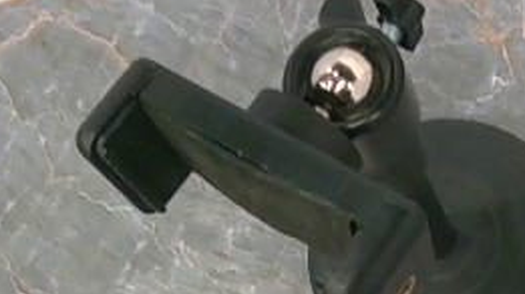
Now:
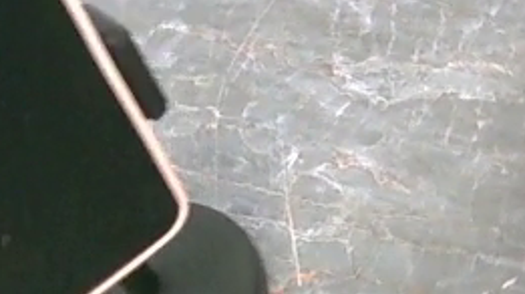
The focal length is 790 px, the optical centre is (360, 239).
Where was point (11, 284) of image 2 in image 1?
moved
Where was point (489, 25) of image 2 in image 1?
out of view
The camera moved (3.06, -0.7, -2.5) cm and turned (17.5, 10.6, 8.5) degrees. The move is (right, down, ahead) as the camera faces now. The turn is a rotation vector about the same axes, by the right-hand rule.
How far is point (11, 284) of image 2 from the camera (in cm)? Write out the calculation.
Match in image 1: it moved, so can't triangulate
Depth ≈ 24.1 cm
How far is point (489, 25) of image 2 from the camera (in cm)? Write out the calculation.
Match in image 1: out of view, so can't triangulate
Depth ≈ 46.9 cm
